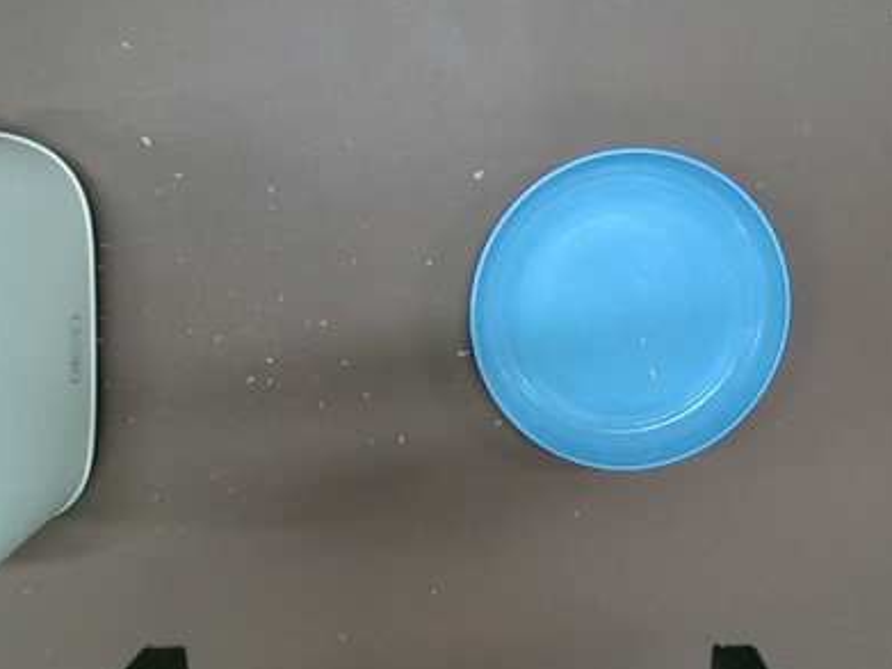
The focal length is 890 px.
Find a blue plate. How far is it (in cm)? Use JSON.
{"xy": [630, 291], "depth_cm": 55.5}
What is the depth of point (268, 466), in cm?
55.9
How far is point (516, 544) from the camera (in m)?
0.584
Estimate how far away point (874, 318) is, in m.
0.579
